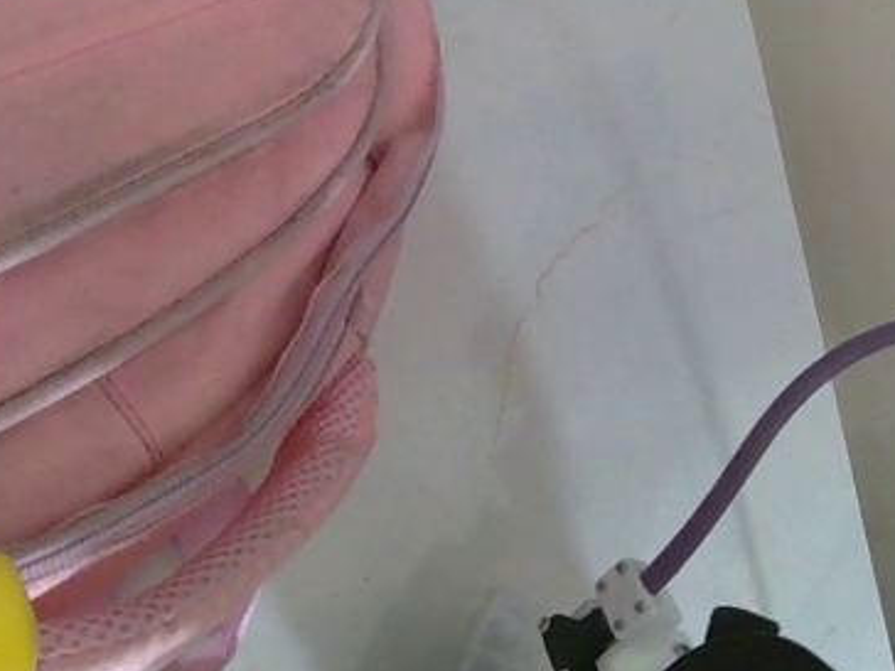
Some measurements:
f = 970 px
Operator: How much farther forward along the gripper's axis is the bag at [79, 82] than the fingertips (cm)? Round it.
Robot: around 14 centimetres
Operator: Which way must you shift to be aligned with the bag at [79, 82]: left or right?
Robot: left
